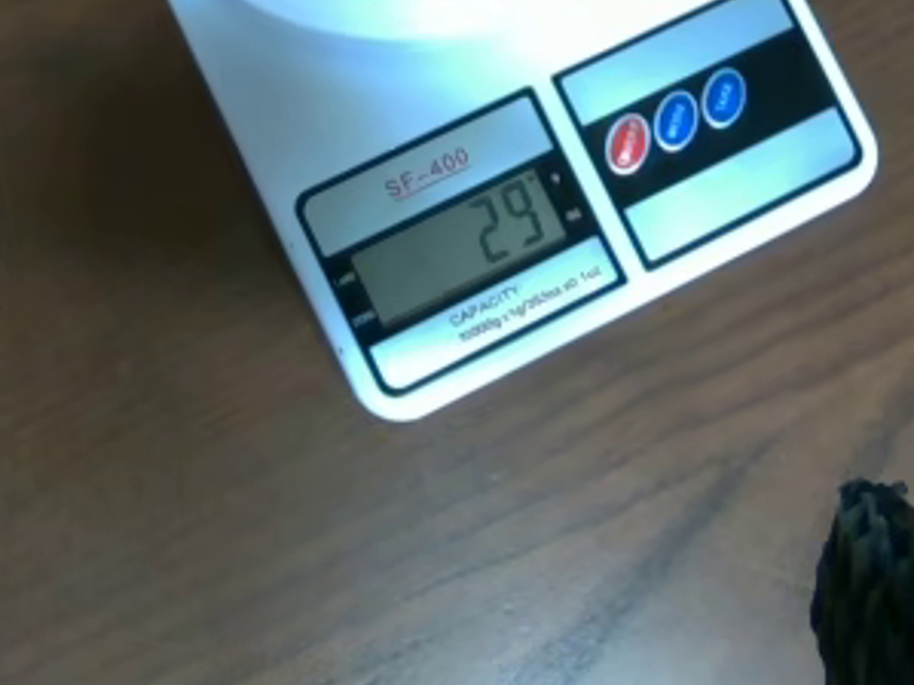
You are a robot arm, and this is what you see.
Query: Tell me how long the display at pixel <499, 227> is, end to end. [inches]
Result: 2.0in
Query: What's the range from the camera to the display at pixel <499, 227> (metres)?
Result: 0.249m
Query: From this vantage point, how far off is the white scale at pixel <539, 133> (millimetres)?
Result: 253mm
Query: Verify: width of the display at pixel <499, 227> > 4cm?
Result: no
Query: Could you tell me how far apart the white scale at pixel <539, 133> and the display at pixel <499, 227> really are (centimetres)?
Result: 2.6cm
